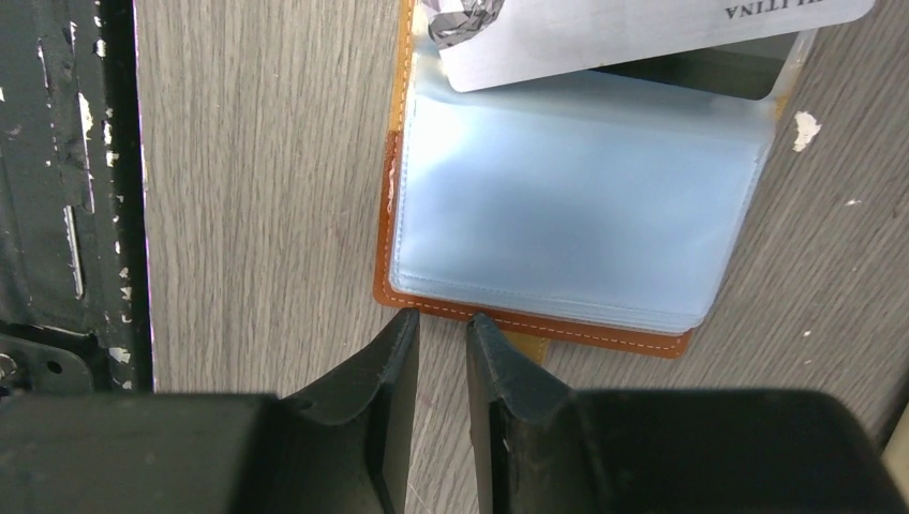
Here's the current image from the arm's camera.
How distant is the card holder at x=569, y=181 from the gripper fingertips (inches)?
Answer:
about 2.3 in
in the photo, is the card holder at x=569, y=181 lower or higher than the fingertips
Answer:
higher
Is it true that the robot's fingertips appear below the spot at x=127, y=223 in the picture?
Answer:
yes
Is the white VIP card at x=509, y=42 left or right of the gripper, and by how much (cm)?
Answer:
right by 1.7 cm
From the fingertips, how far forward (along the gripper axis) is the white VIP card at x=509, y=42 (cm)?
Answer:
about 2.2 cm
